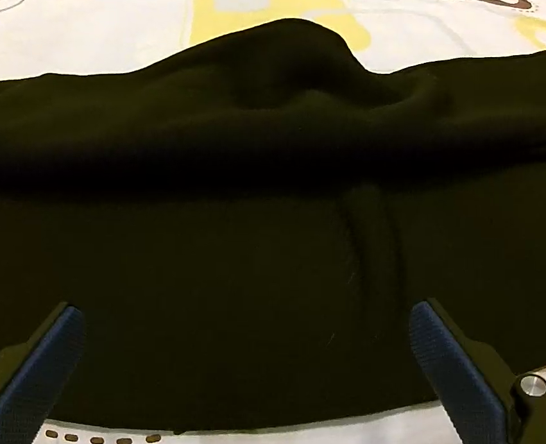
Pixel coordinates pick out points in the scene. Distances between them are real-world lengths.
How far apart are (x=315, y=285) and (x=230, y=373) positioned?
2.21 inches

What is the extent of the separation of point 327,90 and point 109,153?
5.44 inches

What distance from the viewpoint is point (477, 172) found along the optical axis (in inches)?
8.95

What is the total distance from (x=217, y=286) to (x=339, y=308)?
2.26 inches

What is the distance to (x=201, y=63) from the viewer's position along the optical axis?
0.261m

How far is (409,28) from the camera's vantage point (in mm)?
360

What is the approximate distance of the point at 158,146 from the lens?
0.698 ft

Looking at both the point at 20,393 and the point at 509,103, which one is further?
the point at 509,103

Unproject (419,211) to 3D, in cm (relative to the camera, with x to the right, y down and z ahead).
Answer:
(8.1, -0.5, 20.9)

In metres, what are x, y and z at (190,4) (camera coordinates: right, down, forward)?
(-0.096, -0.256, 0.409)

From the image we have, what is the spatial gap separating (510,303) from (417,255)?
5.8cm

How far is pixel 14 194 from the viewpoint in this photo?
0.703 feet

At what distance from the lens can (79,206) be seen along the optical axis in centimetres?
21.0

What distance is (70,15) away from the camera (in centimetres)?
42.5

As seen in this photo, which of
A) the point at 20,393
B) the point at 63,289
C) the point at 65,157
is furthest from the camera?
the point at 65,157

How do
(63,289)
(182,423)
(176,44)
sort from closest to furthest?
(182,423) → (63,289) → (176,44)

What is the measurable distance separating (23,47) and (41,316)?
14.91 inches

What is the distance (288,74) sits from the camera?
24.0cm

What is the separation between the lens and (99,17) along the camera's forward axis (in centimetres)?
41.0

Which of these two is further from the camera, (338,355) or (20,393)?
(338,355)

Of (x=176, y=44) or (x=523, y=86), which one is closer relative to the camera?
(x=523, y=86)

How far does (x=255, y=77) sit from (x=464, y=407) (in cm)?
22.3

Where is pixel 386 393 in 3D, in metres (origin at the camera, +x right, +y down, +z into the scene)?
(0.049, 0.074, 0.154)
